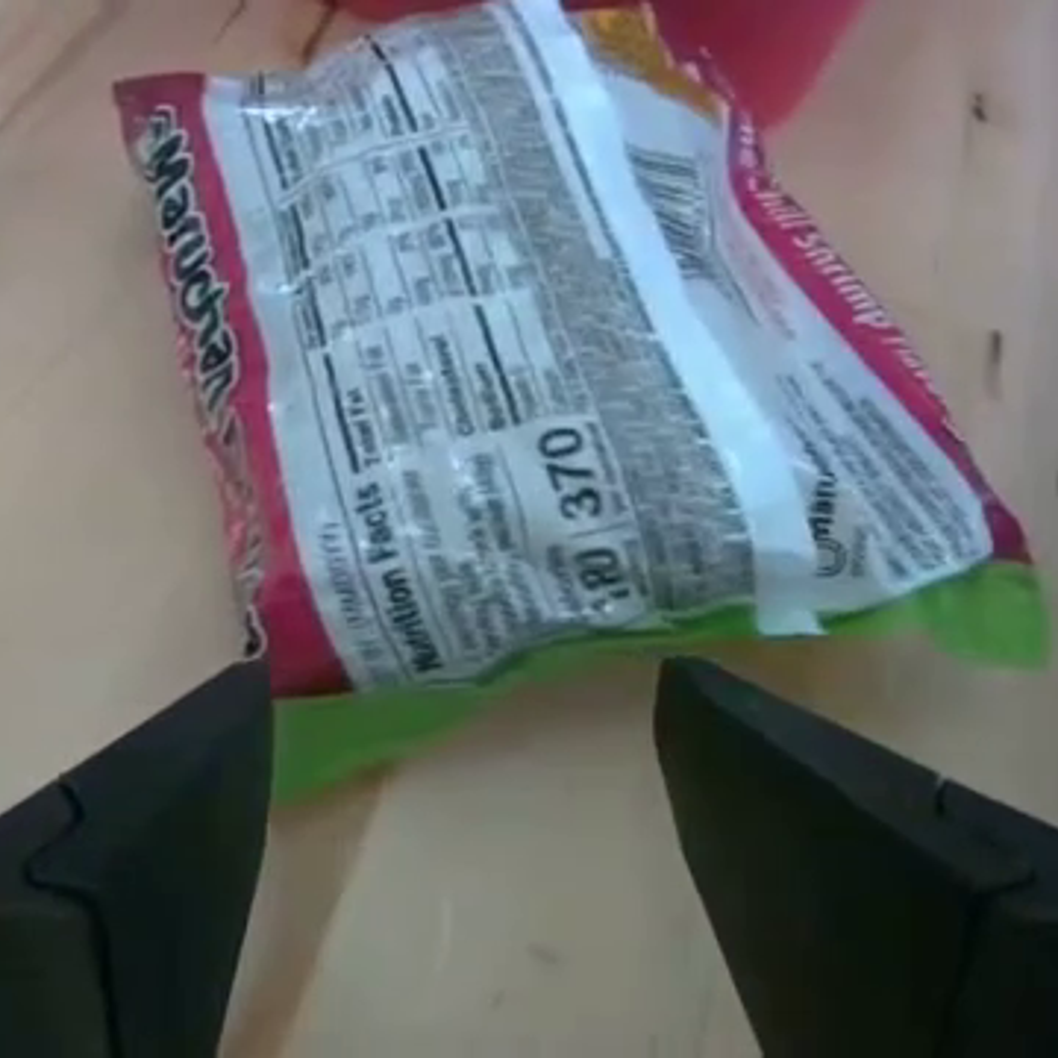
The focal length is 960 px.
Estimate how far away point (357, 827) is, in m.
0.14
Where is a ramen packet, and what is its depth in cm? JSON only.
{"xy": [574, 421], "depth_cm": 12.2}
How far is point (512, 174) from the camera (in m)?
0.14
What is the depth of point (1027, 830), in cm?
6.7
